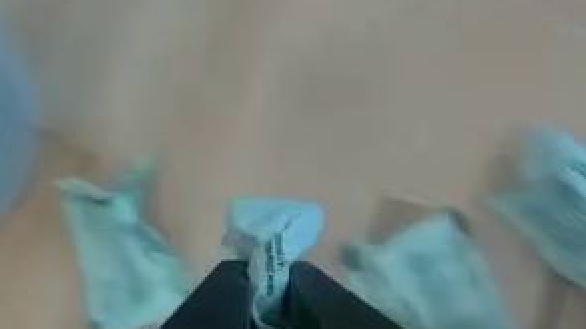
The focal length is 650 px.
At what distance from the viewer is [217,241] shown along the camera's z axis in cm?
18.5

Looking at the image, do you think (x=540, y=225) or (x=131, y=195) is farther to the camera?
(x=131, y=195)

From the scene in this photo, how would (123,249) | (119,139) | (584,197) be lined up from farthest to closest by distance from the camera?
1. (119,139)
2. (123,249)
3. (584,197)

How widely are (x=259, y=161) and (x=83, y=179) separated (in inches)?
2.34

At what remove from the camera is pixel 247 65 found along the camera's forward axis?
20.1 centimetres

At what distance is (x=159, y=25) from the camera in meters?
0.216

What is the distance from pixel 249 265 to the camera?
107mm

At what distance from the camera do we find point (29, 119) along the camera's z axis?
21.6cm

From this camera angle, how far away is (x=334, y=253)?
0.175 meters

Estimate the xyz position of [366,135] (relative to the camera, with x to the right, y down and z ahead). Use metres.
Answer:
(0.019, -0.008, 0.183)

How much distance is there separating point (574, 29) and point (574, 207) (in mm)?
50

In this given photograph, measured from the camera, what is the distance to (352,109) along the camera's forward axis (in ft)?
0.614

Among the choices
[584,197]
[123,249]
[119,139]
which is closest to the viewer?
[584,197]

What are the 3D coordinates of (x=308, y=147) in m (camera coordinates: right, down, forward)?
(0.004, -0.005, 0.187)

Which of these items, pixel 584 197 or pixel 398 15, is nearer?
pixel 584 197

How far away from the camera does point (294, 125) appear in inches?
7.50

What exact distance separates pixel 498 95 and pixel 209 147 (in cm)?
8.1

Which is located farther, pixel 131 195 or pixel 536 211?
pixel 131 195

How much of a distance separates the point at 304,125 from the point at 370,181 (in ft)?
0.085

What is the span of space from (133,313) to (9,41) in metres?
0.122

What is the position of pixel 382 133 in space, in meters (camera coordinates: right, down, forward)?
(0.023, -0.008, 0.182)

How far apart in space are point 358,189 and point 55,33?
0.413 feet

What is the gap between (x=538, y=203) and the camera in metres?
0.160
